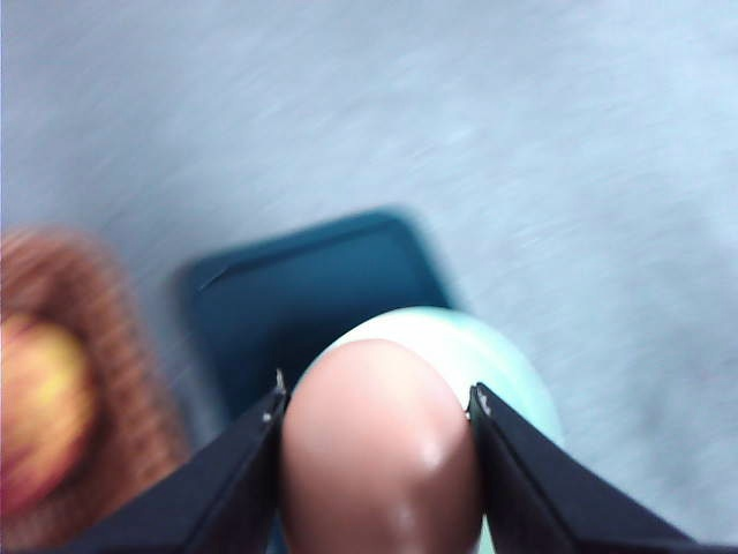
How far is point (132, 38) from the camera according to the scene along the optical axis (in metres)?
0.379

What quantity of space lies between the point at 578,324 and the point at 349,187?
19.8 centimetres

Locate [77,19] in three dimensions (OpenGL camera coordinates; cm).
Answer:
(-21.7, 18.2, -37.1)

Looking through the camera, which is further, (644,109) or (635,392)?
(644,109)

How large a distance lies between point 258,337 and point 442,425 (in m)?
0.223

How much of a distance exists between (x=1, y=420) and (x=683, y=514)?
0.389 metres

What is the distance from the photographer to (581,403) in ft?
1.193

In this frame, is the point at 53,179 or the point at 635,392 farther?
the point at 635,392

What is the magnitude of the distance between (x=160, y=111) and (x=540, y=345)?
31.0cm

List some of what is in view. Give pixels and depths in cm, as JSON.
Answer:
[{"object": "bowl", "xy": [507, 369], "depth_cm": 35.2}, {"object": "egg", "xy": [381, 451], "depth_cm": 9.6}]

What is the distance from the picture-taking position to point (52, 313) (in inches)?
9.25

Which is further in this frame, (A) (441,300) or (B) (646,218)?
(B) (646,218)

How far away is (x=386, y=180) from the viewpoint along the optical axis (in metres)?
0.396

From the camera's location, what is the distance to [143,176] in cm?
33.5

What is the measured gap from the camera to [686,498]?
0.357 m

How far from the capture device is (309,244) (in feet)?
1.134

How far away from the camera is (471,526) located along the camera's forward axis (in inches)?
4.00

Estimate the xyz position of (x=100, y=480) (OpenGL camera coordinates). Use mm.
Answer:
(-128, -93, -239)
